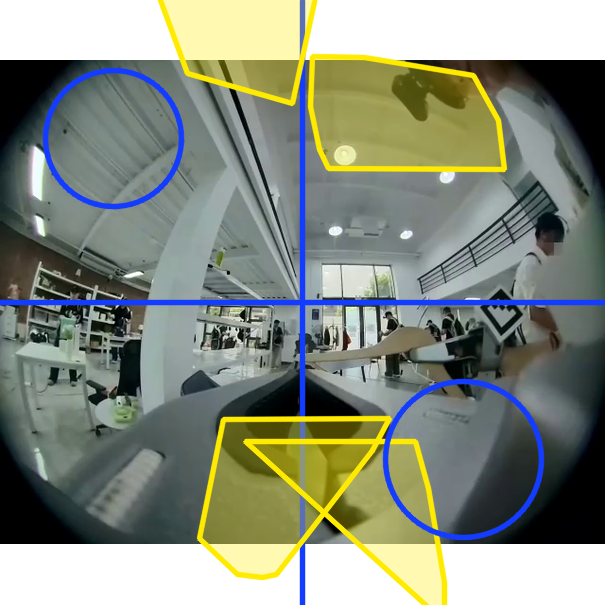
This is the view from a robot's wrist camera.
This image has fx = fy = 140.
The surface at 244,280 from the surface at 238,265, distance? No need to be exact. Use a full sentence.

The straight-line distance between the surface at 244,280 and the surface at 238,265 is 1.0 m.

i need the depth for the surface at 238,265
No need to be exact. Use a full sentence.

In camera coordinates, the surface at 238,265 has a depth of 3.3 m.

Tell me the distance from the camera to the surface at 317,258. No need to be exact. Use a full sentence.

The distance between the lens and the surface at 317,258 is 6.6 m.

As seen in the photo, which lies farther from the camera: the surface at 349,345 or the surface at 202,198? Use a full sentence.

Comparing the surface at 349,345 with the surface at 202,198, the object at greater depth is the surface at 349,345.

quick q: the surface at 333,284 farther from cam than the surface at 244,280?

yes

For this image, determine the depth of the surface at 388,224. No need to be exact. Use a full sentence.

Looking through the camera, the surface at 388,224 is about 5.2 m away.

